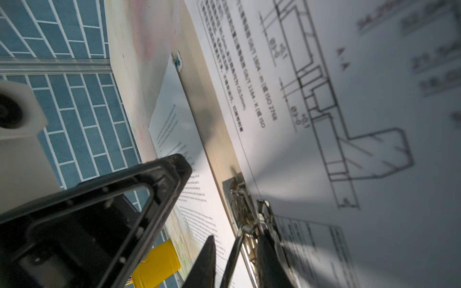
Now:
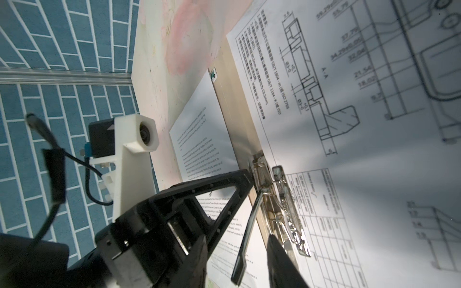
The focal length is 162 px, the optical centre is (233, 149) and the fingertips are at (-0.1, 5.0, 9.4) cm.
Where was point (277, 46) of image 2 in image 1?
[255, 11]
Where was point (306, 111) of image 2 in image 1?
[306, 128]
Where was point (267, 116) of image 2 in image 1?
[245, 128]
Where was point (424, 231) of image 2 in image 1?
out of view
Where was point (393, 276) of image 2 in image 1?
out of view
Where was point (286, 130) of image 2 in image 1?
[274, 153]
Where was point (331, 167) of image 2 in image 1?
[347, 228]
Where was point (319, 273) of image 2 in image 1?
out of view
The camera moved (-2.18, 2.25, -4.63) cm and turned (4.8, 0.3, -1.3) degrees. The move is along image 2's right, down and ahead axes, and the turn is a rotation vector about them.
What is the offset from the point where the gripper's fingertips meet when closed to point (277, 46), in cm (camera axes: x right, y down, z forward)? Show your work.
In image 1: (255, 11)
Lens distortion: small
Without the rotation = (255, 11) rotated by (-4.8, -0.3, 1.3) degrees = (256, 33)
Parallax in x = 256 - 277 = -21 px
Pixels from centre = 256 - 233 = 23 px
Depth = (focal length * move right - pixels from centre * move ahead) / parallax = (162 * (-2.18) - 23 * (-4.63)) / (-21) = (-353.16 - (-106.49)) / (-21) = -246.67 / (-21) = 11.7 cm
Right of the camera ~ 3.2 cm
Down from the camera ~ -6.9 cm
From the fingertips = (right, down, depth) - fingertips = (3.2, -6.9, 11.7) - (-0.1, 5.0, 9.4) = (3.3, -11.9, 2.3) cm
Would the fingertips close on that exact spot? no
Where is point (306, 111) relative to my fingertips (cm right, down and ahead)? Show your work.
In image 1: (306, 128)
Lens distortion: small
Without the rotation = (306, 128) rotated by (-4.8, -0.3, 1.3) degrees = (305, 143)
Parallax in y = 143 - 111 = 32 px
Pixels from centre = 143 - 149 = -6 px
Depth = (focal length * move down - pixels from centre * move ahead) / parallax = (162 * 2.25 - (-6) * (-4.63)) / 32 = (364.5 - 27.78) / 32 = 336.72 / 32 = 10.5 cm
Right of the camera ~ 4.8 cm
Down from the camera ~ -2.3 cm
From the fingertips = (right, down, depth) - fingertips = (4.8, -2.3, 10.5) - (-0.1, 5.0, 9.4) = (4.9, -7.3, 1.1) cm
Would the fingertips close on that exact spot? no
